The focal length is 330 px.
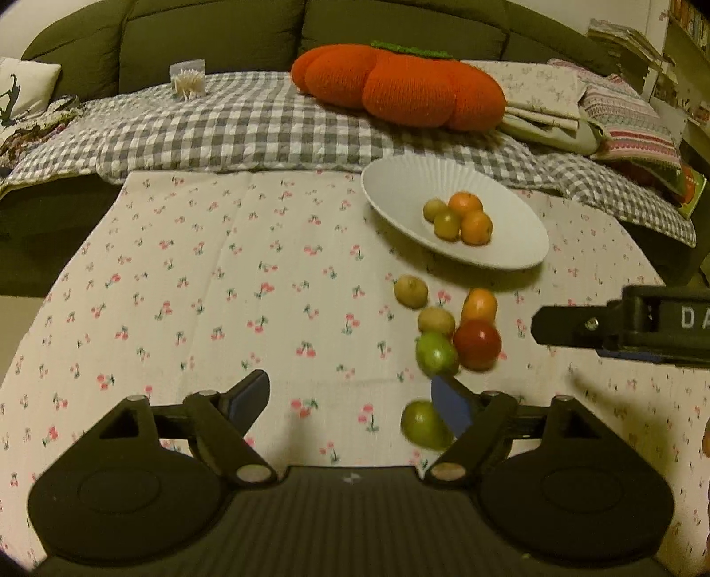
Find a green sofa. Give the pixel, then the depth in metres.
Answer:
(214, 41), 0.633 metres

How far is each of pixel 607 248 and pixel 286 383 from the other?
468 mm

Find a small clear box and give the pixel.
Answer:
(189, 77)

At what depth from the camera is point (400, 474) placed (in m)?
0.060

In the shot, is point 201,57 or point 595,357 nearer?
point 595,357

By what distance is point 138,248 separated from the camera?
28.0 cm

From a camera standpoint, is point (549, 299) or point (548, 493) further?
point (549, 299)

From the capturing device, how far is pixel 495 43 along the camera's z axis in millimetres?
661

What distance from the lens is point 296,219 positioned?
328 millimetres

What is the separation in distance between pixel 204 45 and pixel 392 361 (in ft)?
3.071

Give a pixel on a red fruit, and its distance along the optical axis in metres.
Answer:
[476, 342], 0.211 metres

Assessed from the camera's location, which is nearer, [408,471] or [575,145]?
[408,471]

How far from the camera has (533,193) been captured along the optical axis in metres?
0.413

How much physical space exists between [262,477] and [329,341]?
0.575 feet

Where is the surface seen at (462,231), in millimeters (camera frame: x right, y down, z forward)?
(112, -67, 314)

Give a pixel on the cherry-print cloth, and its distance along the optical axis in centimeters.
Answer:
(221,288), 25.7 centimeters

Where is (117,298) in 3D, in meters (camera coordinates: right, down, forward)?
(-0.200, 0.001, 0.235)

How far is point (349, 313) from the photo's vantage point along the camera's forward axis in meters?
0.253

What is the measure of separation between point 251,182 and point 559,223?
42.7 centimetres

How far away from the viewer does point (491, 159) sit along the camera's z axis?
43.2cm

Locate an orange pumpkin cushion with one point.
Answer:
[399, 85]

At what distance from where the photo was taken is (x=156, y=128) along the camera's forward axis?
1.208ft

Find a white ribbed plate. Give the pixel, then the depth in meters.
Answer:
(495, 248), 0.312 meters
